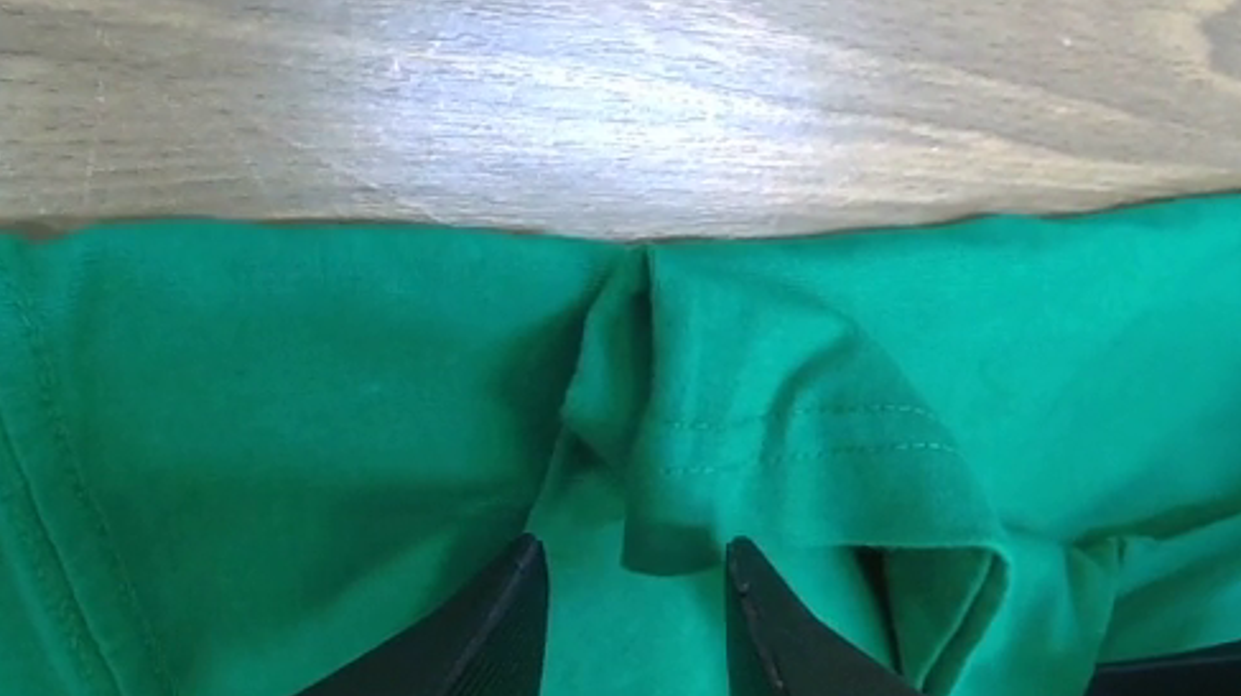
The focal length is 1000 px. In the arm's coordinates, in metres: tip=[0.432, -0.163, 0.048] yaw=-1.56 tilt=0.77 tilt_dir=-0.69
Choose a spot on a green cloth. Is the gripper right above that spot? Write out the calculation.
Green cloth: at (169, 462)
Where the gripper would land: (620, 549)
Gap right in the image ≈ -0.058 m
Gap up in the image ≈ 0.020 m
Image right, in the arm's axes = (cos(yaw), sin(yaw)) = (cos(-1.56), sin(-1.56)) = (0.011, -1.000)
Image up, in the arm's axes = (-sin(yaw), cos(yaw)) = (1.000, 0.011)
Move = gap right · image right + gap up · image up = -0.058 · (0.011, -1.000) + 0.020 · (1.000, 0.011) = (0.019, 0.058) m
New position = tip + move = (0.432, -0.163) + (0.019, 0.058) = (0.451, -0.105) m
Length of the move = √(0.019² + 0.058²) = 0.061 m
Lined up (within 0.02 m)? 0.061 ≥ 0.02, so no
